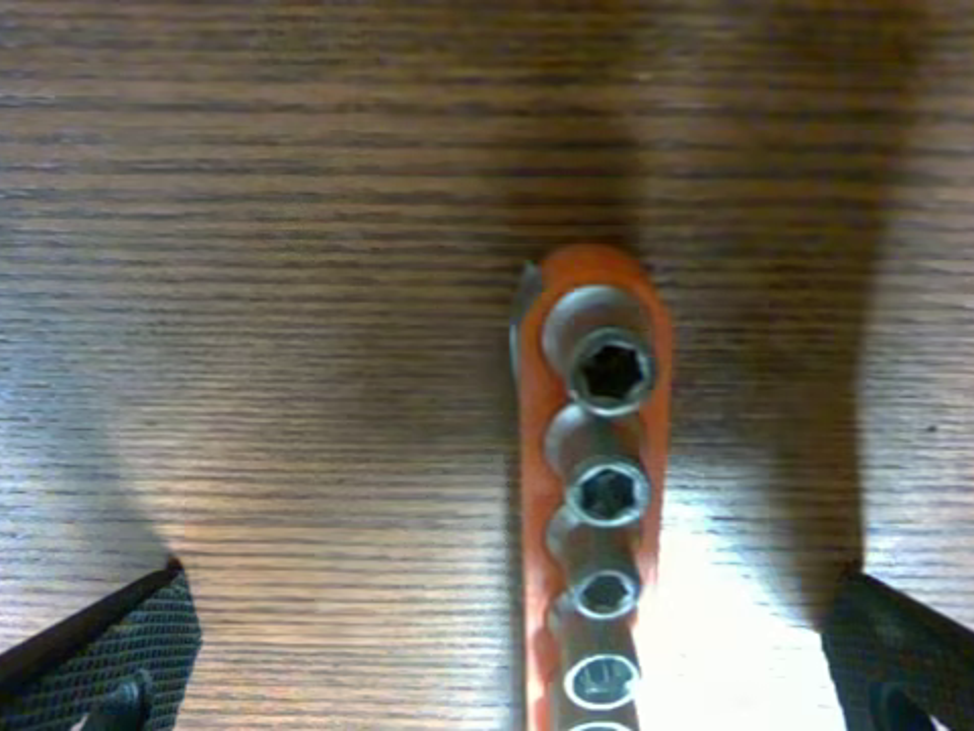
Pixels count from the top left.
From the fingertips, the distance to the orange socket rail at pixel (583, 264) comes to 5.2 cm.
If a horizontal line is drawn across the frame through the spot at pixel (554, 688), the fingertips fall above it.
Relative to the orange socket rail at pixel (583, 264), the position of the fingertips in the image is lower.
